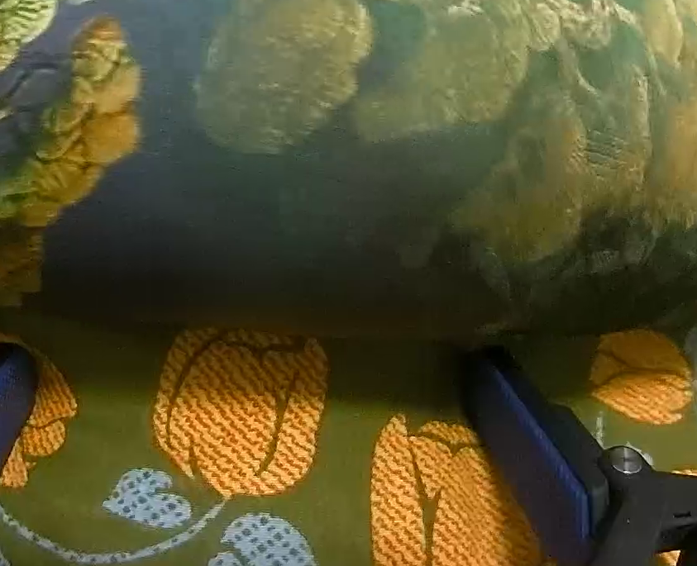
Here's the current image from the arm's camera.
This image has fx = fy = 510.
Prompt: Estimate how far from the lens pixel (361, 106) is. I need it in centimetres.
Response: Roughly 6.4 centimetres

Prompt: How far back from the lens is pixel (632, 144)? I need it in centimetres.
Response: Roughly 7.2 centimetres

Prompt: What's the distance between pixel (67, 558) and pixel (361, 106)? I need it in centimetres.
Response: Roughly 9.0 centimetres

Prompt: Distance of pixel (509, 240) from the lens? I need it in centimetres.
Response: Roughly 7.3 centimetres

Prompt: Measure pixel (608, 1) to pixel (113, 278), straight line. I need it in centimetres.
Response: Roughly 9.4 centimetres

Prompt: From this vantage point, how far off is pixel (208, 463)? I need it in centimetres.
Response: Roughly 8.7 centimetres

